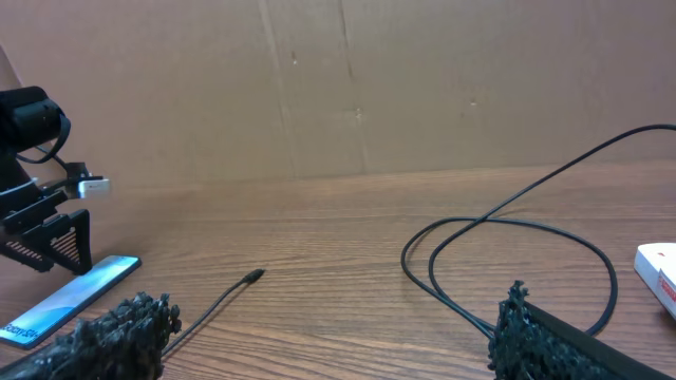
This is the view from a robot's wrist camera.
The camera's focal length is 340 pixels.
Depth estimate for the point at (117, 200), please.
Estimated at 78.8 cm.

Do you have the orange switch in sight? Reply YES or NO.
NO

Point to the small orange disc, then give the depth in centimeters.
I can't answer that: there isn't a small orange disc in the photo.

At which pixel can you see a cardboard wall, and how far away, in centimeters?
(349, 86), 59.9 cm

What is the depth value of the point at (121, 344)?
It's roughly 7.4 cm from the lens.

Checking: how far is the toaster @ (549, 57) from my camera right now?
No toaster in view, so I can't say.

